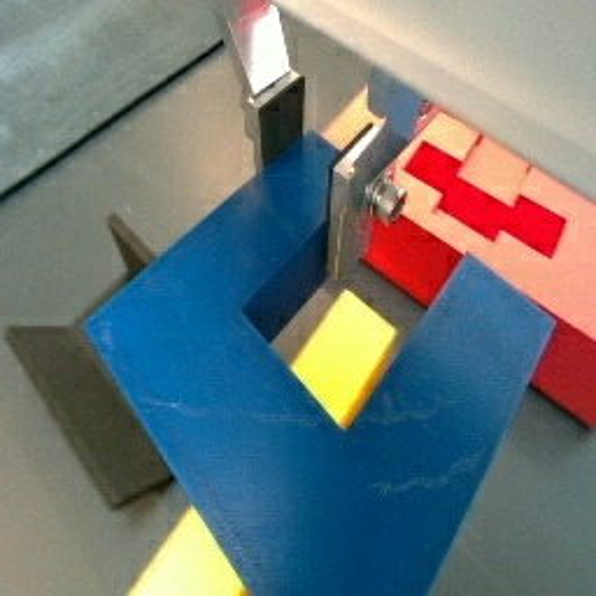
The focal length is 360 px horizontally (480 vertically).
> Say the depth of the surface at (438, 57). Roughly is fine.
I'd say 6 centimeters.
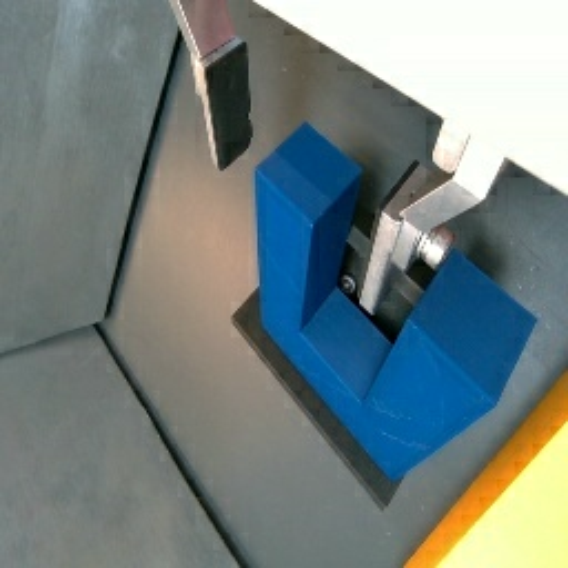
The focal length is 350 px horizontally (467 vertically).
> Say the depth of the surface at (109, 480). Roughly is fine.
I'd say 31 centimeters.
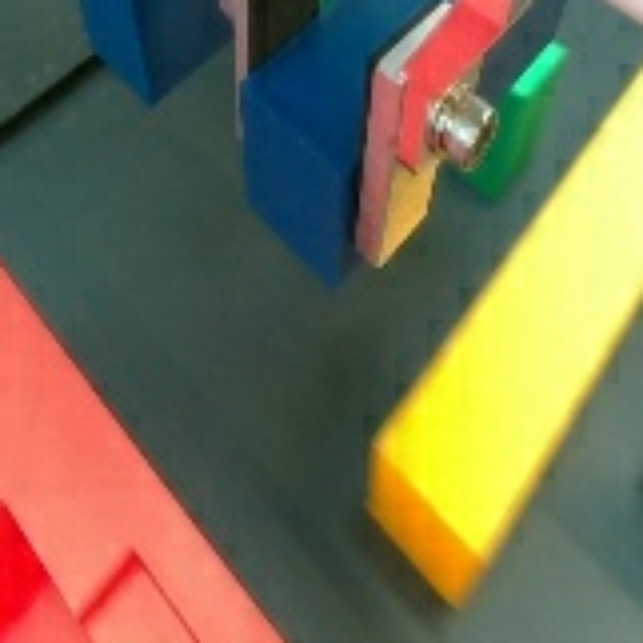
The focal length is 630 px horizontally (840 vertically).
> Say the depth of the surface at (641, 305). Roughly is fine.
I'd say 25 centimeters.
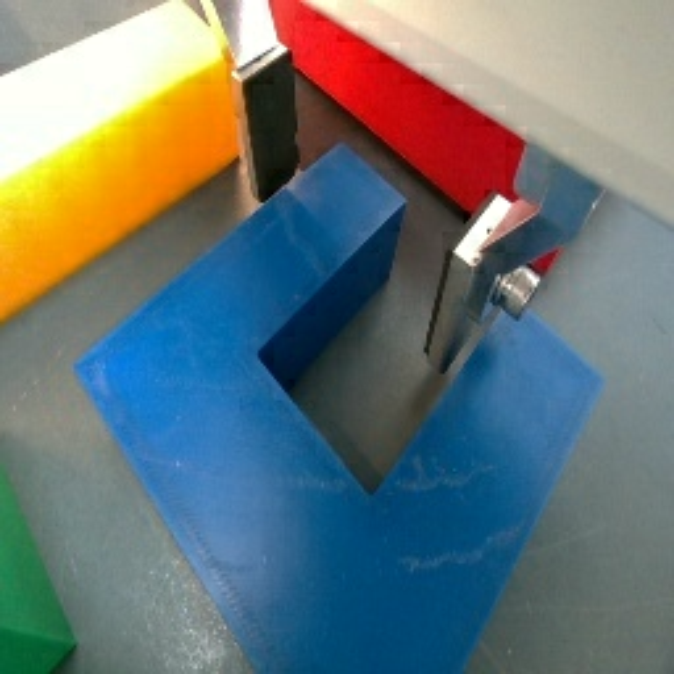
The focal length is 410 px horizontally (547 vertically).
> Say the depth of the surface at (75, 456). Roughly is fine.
I'd say 12 centimeters.
